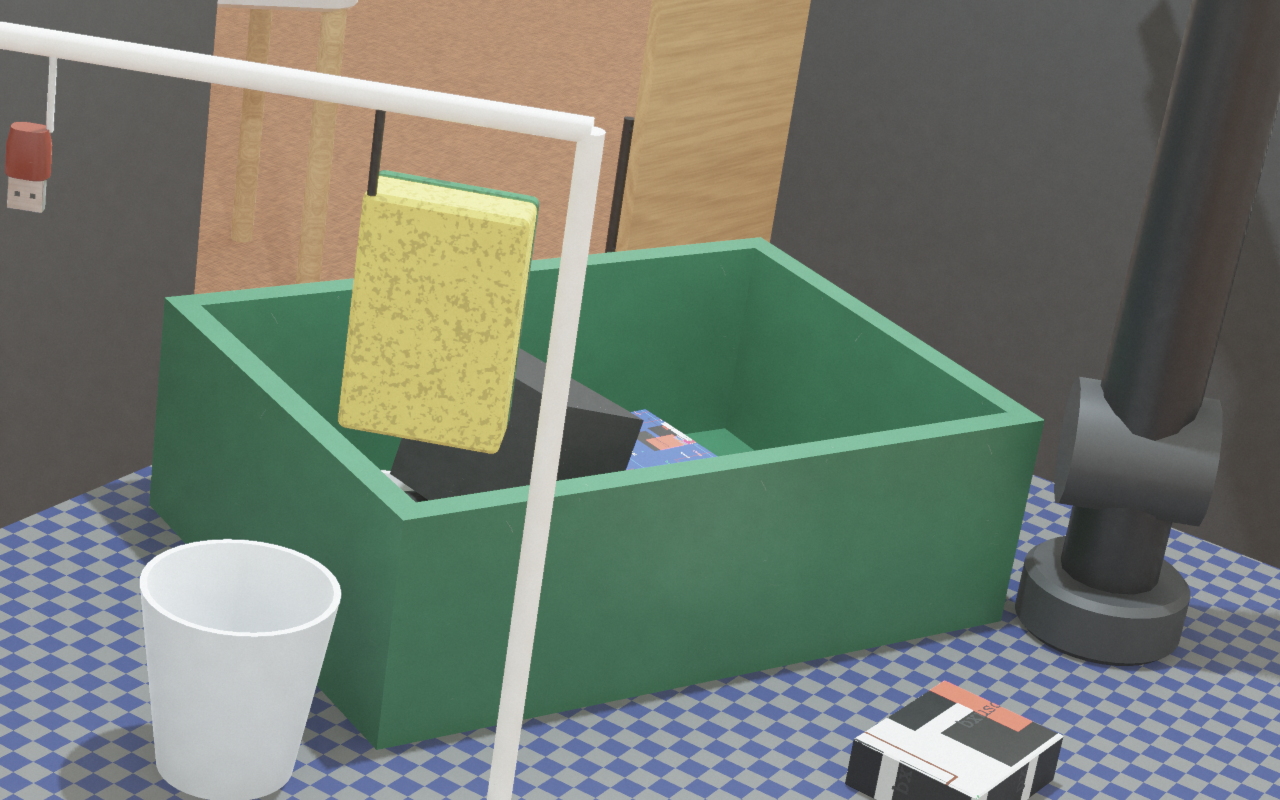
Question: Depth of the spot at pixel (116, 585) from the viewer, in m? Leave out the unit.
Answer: 1.39

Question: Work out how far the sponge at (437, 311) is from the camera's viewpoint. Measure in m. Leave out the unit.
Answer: 0.93

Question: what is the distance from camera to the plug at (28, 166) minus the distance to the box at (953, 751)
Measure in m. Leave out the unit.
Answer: -0.38

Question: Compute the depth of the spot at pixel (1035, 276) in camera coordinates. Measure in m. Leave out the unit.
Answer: 1.98

